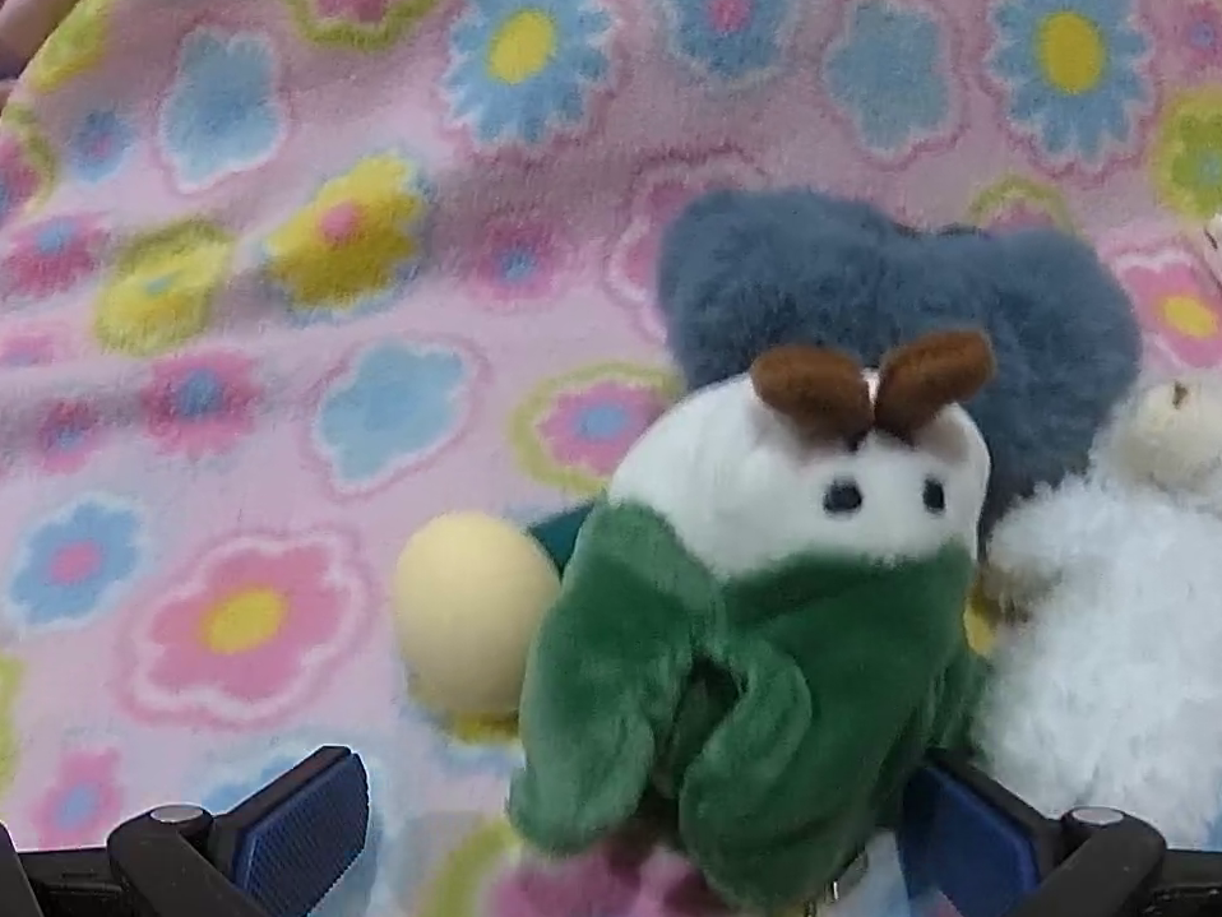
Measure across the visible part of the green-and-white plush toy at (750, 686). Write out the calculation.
Actual span ≈ 7.0 cm
Endpoints: (701, 872), (839, 355)
Span in pixels = √((839 - 701)² + (872 - 355)²) = 535 px
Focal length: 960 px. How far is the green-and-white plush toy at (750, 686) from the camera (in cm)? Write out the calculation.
Depth = focal length · actual span / span in pixels = 960 · 7.0 / 535 = 12.6 cm
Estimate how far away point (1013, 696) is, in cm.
15.0
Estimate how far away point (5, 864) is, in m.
0.08
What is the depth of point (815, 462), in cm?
12.5
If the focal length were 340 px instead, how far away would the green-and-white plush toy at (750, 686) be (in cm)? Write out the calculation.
Depth = focal length · actual span / span in pixels = 340 · 7.0 / 535 = 4.4 cm
